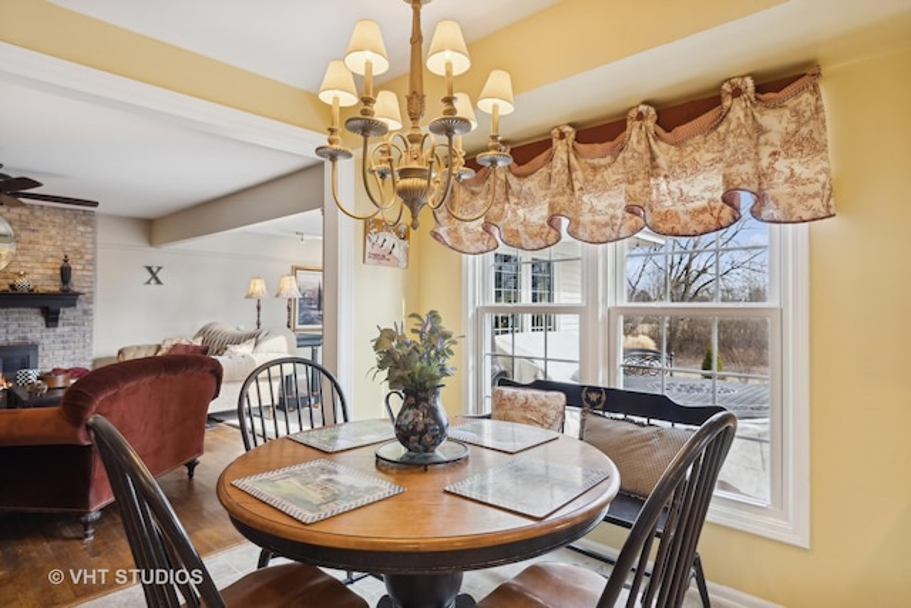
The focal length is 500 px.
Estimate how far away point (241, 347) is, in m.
6.28
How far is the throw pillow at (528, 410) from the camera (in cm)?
253.7
